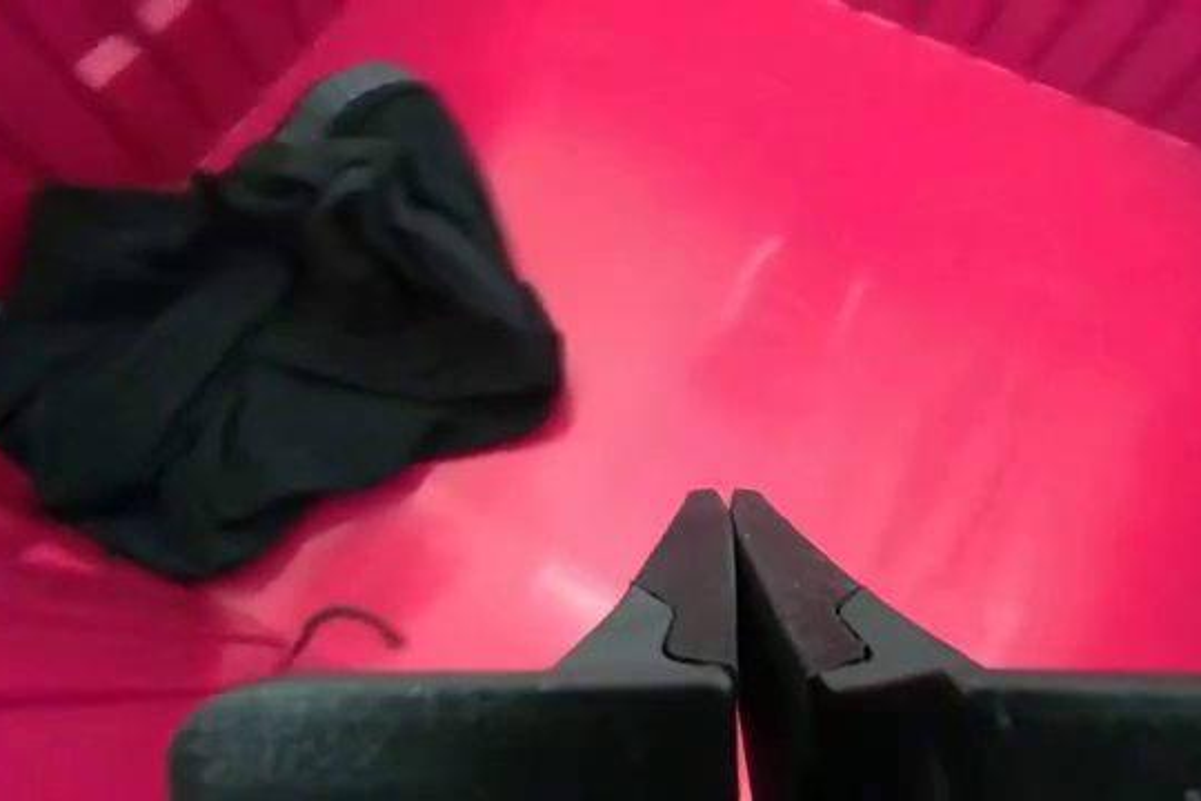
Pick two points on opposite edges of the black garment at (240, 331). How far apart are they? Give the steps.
Actual size ≈ 18.3 cm
Endpoints: (1, 441), (493, 217)
Size in the image = √((493 − 1)² + (441 − 217)²) = 541 px
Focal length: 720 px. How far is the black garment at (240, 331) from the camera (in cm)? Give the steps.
Depth = focal length × actual size / size in the image = 720 × 18.3 / 541 = 24.4 cm
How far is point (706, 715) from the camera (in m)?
0.04
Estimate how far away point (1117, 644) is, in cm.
25.6
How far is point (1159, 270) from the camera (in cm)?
30.8
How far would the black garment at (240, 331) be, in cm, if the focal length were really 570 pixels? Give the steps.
Depth = focal length × actual size / size in the image = 570 × 18.3 / 541 = 19.3 cm
